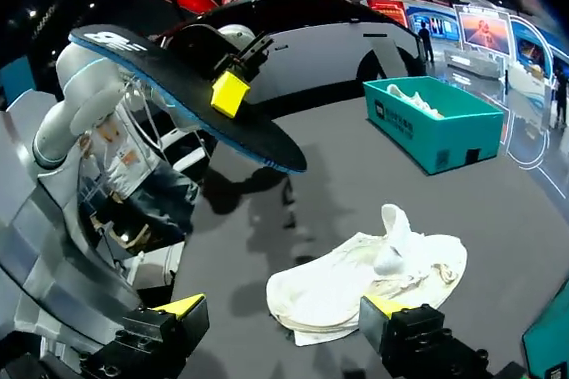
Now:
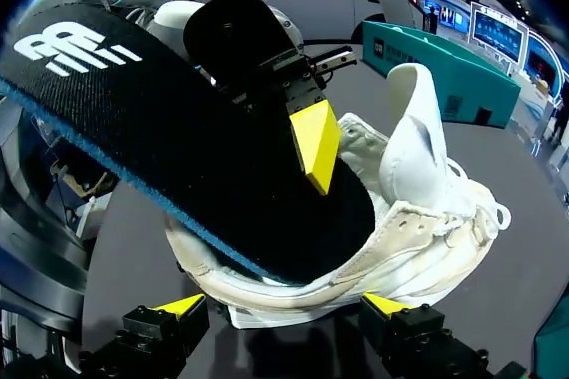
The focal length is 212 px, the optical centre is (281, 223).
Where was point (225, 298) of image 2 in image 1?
[297, 324]
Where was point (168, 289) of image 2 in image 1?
[246, 327]
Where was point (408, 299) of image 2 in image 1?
hidden
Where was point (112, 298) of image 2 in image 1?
hidden
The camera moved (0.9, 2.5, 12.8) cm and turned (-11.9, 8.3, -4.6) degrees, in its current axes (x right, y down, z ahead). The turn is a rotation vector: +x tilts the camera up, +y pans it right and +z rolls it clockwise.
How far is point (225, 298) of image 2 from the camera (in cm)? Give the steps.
Same point in image 1: (297, 324)
Lens distortion: too large to triangulate
Depth ≈ 11.2 cm
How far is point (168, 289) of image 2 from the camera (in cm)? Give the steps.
Same point in image 1: (246, 327)
Lens distortion: too large to triangulate
Depth ≈ 19.7 cm
